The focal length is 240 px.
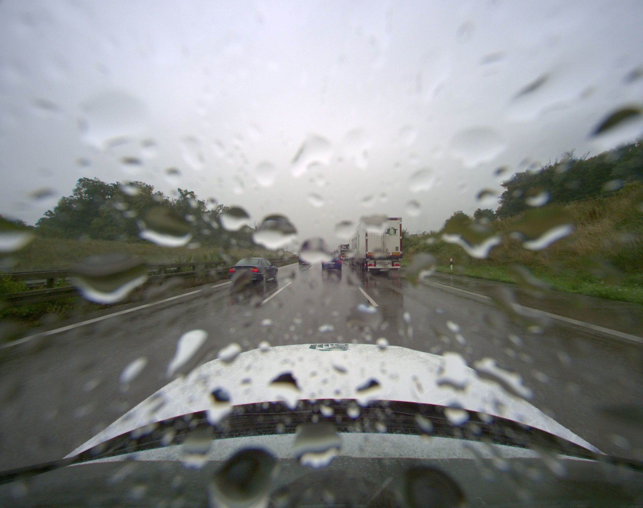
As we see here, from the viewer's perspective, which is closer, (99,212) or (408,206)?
(408,206)

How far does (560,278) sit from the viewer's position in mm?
11808

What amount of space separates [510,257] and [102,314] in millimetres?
21764

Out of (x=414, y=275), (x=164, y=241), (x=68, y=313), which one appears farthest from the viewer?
(x=164, y=241)

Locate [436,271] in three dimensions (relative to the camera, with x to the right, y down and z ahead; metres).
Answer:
(9.00, 1.52, 19.50)

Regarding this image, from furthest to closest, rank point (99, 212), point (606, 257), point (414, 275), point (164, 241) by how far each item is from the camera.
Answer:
point (99, 212), point (164, 241), point (414, 275), point (606, 257)

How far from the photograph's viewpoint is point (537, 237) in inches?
651

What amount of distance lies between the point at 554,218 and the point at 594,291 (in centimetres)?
1233

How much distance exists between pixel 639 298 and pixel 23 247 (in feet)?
167

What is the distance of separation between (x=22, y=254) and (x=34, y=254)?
872mm

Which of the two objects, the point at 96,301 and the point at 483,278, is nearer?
the point at 96,301

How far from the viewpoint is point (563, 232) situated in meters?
15.1

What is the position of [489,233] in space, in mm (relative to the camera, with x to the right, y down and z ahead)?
(16311, -1926, 24026)

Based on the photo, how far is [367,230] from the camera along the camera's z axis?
17.1 m

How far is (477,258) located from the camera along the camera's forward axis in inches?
801

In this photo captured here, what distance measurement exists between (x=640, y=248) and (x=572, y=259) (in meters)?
2.75

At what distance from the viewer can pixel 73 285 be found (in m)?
6.93

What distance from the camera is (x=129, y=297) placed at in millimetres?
8286

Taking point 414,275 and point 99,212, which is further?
point 99,212

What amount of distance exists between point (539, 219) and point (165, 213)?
8604 cm

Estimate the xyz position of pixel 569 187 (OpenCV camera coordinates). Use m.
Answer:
(78.73, -20.64, 77.70)

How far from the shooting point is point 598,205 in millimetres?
15670

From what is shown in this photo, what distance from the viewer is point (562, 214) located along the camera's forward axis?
57.6 ft
